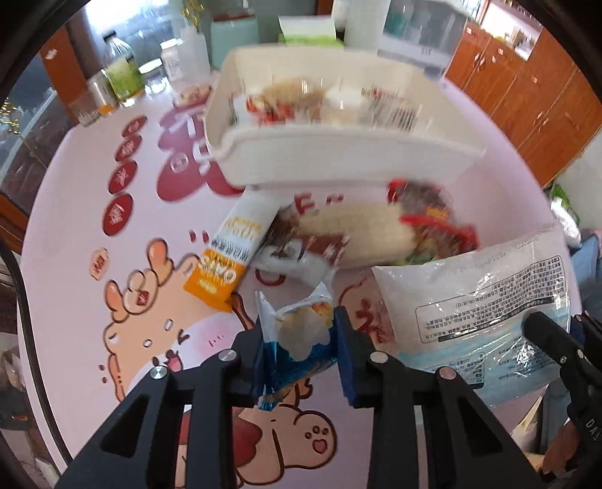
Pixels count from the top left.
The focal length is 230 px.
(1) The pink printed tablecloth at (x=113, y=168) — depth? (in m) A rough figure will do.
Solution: It's about 0.24 m away.
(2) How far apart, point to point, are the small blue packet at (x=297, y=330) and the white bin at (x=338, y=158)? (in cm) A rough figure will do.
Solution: Approximately 17 cm.
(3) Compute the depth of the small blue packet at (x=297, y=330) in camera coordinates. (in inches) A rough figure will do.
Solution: The small blue packet at (x=297, y=330) sits about 4 in away.
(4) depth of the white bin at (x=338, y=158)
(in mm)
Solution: That's 200 mm.
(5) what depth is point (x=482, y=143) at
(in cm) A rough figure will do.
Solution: Around 18 cm.
